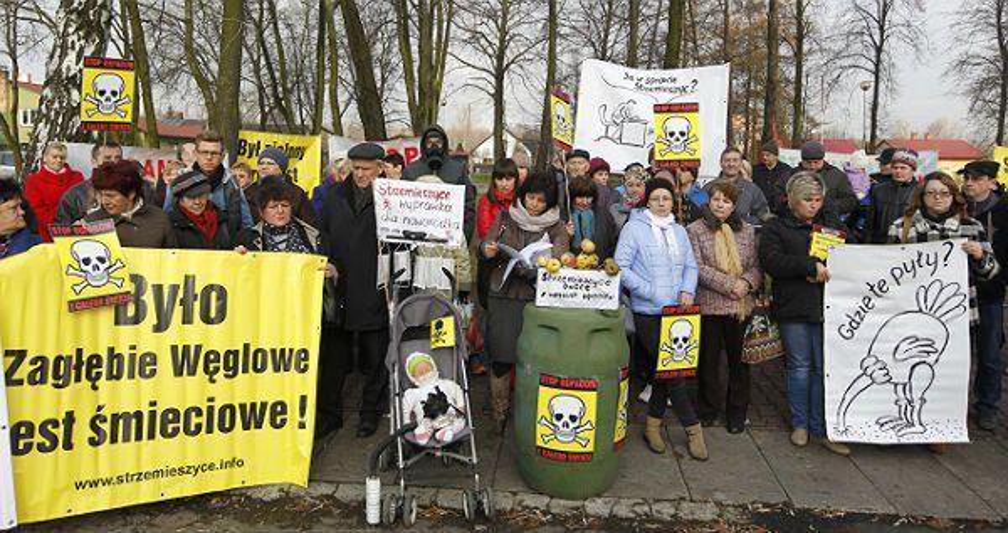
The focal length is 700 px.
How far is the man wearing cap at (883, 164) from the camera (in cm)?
751.2
